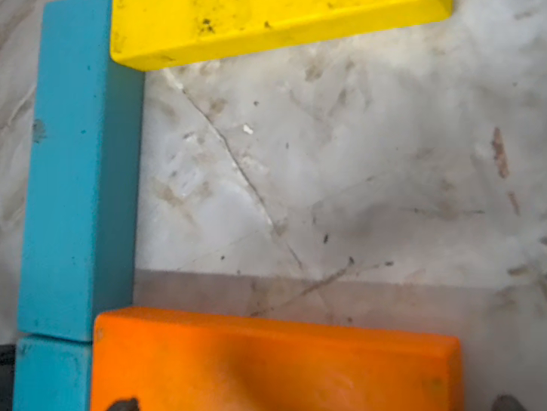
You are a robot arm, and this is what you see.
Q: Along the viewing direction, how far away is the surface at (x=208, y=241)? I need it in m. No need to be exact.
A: Around 0.14 metres.
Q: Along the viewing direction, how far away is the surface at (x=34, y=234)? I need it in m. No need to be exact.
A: Around 0.15 metres.
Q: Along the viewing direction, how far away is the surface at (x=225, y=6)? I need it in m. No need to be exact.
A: Around 0.12 metres.
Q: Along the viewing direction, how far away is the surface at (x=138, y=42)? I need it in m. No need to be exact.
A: Around 0.13 metres.
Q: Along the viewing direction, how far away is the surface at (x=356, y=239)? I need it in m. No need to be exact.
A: Around 0.12 metres.
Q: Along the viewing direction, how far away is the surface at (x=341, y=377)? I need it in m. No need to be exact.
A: Around 0.10 metres.
